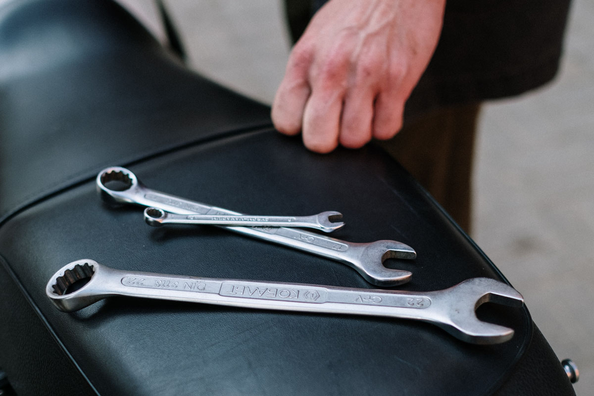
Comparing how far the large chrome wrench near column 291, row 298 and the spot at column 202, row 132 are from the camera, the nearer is the large chrome wrench near column 291, row 298.
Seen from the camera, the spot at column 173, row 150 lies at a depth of 0.59 metres.
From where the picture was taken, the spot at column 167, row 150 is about 0.58 metres away.
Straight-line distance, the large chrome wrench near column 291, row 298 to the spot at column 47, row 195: 0.19 metres.
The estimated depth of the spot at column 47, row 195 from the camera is 0.55 metres.
